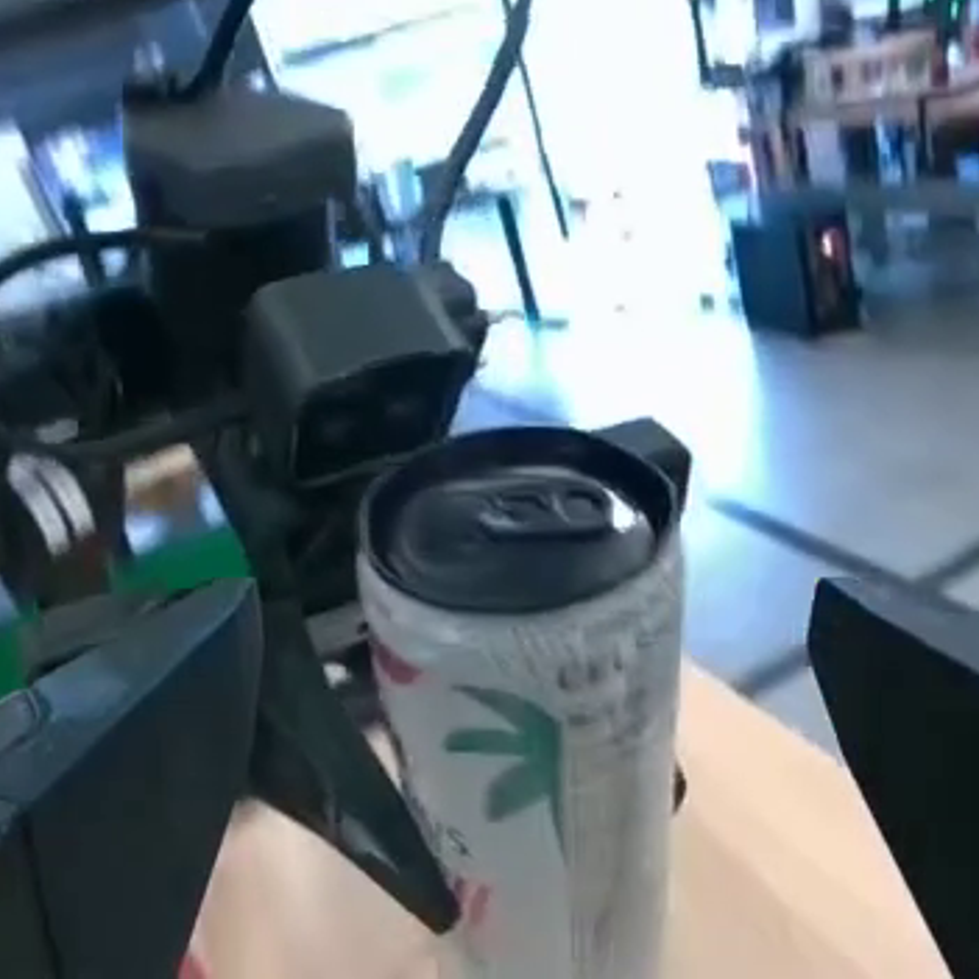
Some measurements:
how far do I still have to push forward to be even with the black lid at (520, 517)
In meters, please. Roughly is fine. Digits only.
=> 0.05
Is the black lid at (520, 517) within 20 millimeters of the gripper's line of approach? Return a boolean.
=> True
